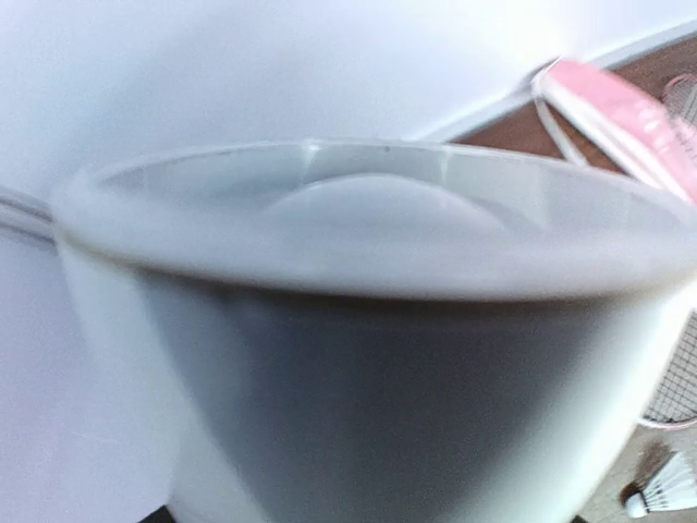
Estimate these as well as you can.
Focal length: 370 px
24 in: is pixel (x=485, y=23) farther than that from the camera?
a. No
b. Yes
a
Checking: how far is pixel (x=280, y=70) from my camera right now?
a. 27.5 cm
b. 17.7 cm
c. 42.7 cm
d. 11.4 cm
a
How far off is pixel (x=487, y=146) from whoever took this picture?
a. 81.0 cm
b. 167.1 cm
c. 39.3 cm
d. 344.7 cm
c
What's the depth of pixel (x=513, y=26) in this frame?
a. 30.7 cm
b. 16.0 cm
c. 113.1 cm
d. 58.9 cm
a
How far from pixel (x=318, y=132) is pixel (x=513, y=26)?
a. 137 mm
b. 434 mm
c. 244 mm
c
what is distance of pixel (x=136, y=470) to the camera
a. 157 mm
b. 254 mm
b
